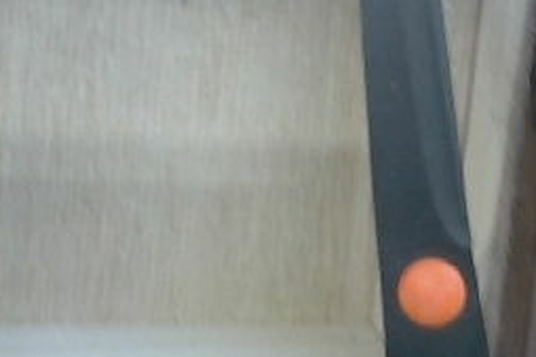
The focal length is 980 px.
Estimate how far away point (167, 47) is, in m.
0.279
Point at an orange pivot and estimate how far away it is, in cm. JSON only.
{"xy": [433, 294], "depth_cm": 14.3}
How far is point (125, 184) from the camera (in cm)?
28.3
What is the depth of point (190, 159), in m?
0.287
